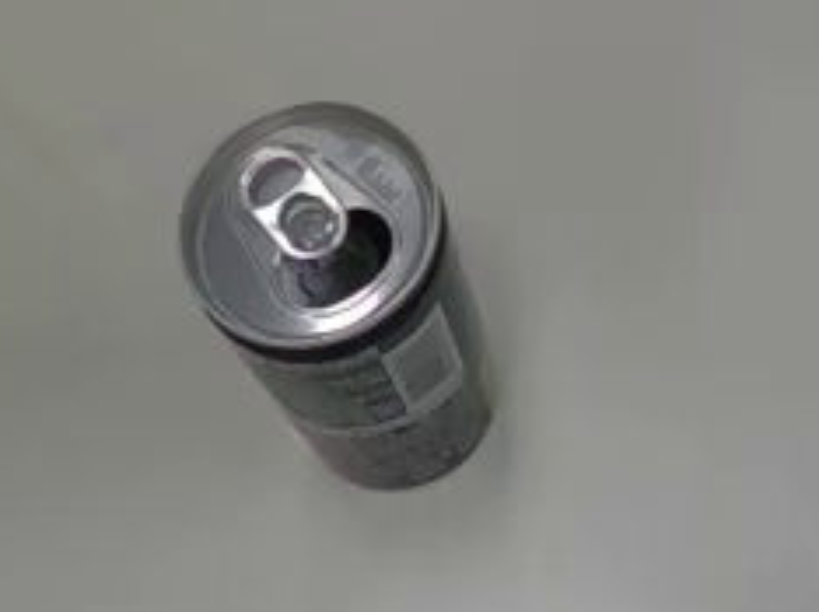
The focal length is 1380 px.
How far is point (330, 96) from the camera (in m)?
0.40
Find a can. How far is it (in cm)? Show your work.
Pixel: (334, 264)
Endpoints: (238, 353), (454, 245)
Apparent size = sqrt((454 - 238)**2 + (353 - 245)**2) = 241 px
Physical size ~ 4.7 cm
Distance = focal length * physical size / apparent size = 1380 * 4.7 / 241 = 26.9 cm
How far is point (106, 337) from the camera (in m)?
0.39
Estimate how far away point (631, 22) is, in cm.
38.3
